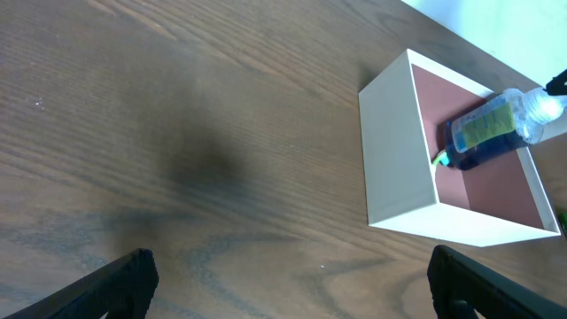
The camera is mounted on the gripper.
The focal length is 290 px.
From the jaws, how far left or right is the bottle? 26.7 centimeters right
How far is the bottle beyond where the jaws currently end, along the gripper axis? 26.4 centimeters
